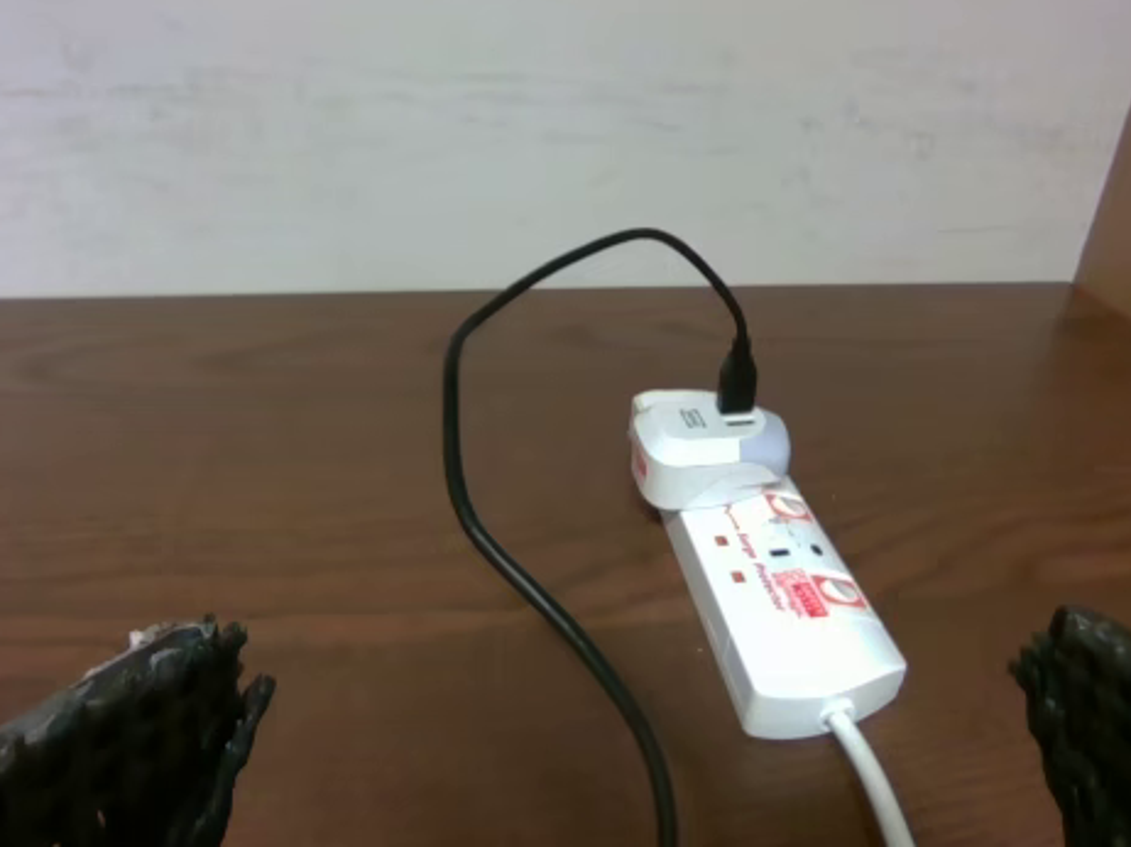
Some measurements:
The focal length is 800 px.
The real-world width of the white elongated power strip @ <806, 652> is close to seven centimetres.
